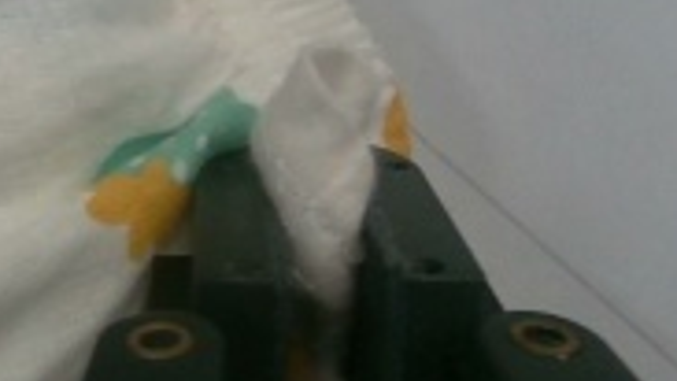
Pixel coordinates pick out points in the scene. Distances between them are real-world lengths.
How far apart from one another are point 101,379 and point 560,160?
3.79 inches

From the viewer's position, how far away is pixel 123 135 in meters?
0.099

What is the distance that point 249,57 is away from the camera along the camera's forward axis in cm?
11.9

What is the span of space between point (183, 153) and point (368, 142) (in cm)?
2.3

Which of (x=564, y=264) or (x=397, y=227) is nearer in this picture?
(x=397, y=227)

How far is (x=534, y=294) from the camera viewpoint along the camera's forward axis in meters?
0.129

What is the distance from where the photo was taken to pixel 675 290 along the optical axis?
129mm

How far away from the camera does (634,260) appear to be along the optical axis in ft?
0.430

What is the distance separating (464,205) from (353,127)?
0.141ft

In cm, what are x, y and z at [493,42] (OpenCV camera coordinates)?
(2.8, -2.7, 15.0)

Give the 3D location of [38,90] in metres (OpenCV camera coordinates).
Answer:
(-0.035, -0.012, 0.091)

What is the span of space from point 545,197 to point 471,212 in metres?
0.012

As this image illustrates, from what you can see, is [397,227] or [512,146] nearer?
[397,227]

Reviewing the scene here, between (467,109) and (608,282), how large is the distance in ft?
0.120

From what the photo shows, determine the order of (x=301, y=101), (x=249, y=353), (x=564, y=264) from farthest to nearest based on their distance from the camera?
(x=564, y=264), (x=301, y=101), (x=249, y=353)

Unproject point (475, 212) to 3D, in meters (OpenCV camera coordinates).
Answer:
(0.022, 0.004, 0.135)

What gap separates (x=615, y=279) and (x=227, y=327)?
2.99 inches

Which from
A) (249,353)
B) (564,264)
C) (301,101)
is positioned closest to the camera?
(249,353)

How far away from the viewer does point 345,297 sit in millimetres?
89

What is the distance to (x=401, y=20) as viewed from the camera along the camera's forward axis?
15.3cm

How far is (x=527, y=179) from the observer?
0.137m

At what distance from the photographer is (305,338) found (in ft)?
0.299

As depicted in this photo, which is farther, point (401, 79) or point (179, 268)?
point (401, 79)
